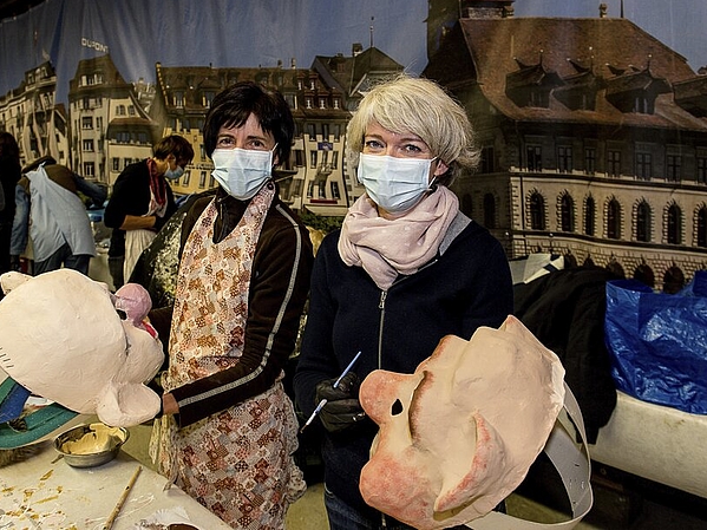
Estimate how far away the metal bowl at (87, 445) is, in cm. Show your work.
Opposite edges: (59, 454), (129, 433)
Real span ≈ 17.8 cm
Apparent span = √((129 - 59)² + (454 - 433)²) = 73 px
Focal length ≈ 640 px
Depth = focal length · real span / apparent span = 640 · 17.8 / 73 = 156.1 cm
